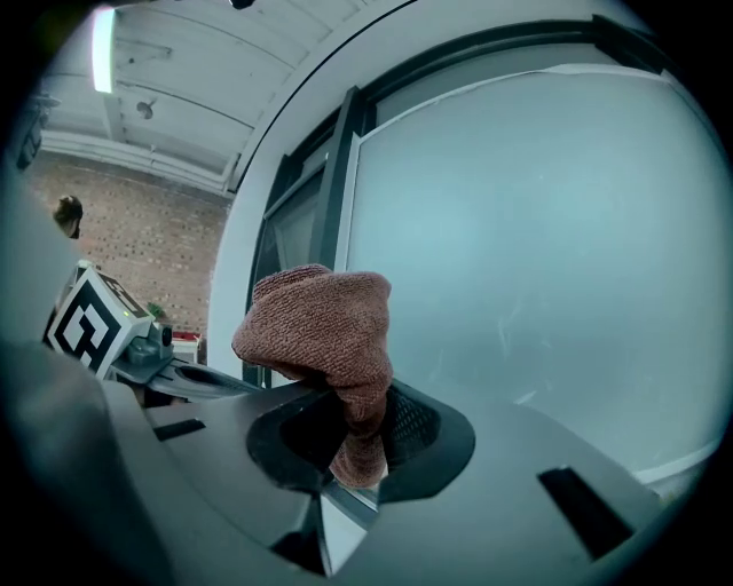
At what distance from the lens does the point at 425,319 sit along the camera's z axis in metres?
0.403

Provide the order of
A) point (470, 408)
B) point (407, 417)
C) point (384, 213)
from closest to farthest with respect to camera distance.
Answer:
point (407, 417)
point (470, 408)
point (384, 213)

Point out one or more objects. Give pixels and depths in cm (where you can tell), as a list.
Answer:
- glass (540,253)
- cloth (325,331): 7.2 cm

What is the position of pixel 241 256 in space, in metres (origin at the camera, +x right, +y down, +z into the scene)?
(-0.931, -0.250, 1.118)

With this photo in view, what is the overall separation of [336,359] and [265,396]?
3.3 centimetres

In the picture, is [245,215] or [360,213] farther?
[245,215]

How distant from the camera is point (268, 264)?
1187 mm

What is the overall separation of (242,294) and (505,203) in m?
1.486

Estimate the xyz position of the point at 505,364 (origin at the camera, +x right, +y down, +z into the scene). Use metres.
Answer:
(0.275, 0.146, 0.270)

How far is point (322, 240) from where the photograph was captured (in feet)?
1.810

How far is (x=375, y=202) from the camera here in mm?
584

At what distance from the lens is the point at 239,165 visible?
1.443 m

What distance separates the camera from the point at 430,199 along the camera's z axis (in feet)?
1.451

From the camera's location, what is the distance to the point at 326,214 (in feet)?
1.857

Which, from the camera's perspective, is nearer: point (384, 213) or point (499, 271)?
point (499, 271)

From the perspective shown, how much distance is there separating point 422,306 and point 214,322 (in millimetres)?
1322

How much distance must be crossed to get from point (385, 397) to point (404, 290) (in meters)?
0.389

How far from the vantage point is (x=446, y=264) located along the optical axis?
1.282 ft
